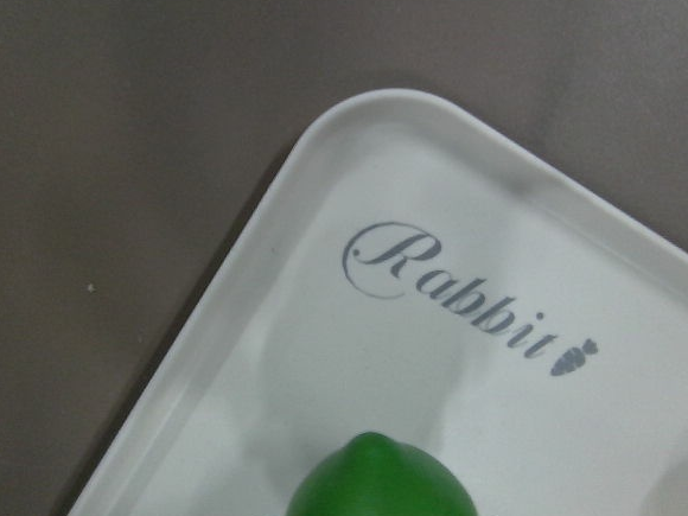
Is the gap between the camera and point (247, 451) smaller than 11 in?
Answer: yep
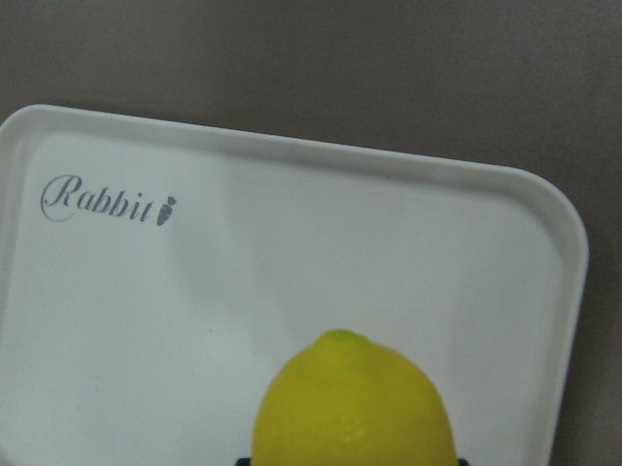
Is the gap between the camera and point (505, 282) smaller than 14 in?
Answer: yep
